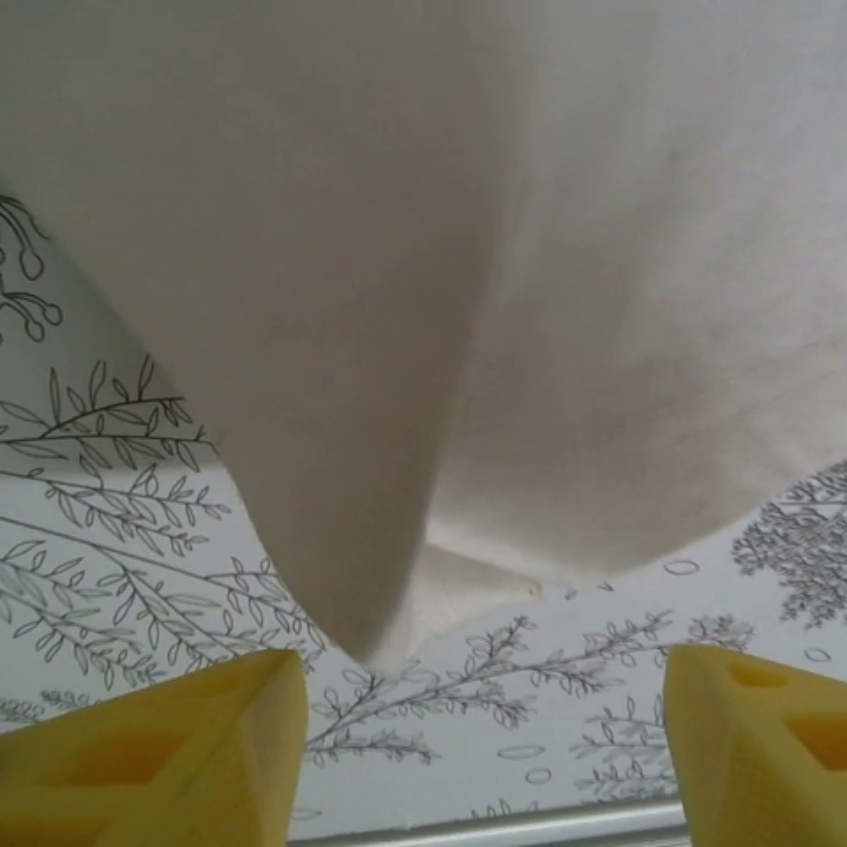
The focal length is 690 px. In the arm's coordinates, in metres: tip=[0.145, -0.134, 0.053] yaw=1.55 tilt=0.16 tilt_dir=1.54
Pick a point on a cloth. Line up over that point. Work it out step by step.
Cloth: pixel (512, 290)
Where the gripper would land: (447, 506)
Error right in the image ≈ 0.012 m
Error up in the image ≈ 0.042 m
Image right, in the arm's axes = (cos(yaw), sin(yaw)) = (cos(1.55), sin(1.55)) = (0.021, 1.000)
Image up, in the arm's axes = (-sin(yaw), cos(yaw)) = (-1.000, 0.021)
Move = error right × image right + error up × image up = 0.012 × (0.021, 1.000) + 0.042 × (-1.000, 0.021) = (-0.042, 0.013) m
Target = tip + move = (0.145, -0.134) + (-0.042, 0.013) = (0.103, -0.121) m
Distance to move = √((-0.042)² + 0.013²) = 0.044 m
Lined up to begin with (within 0.02 m)? 0.044 ≥ 0.02, so no
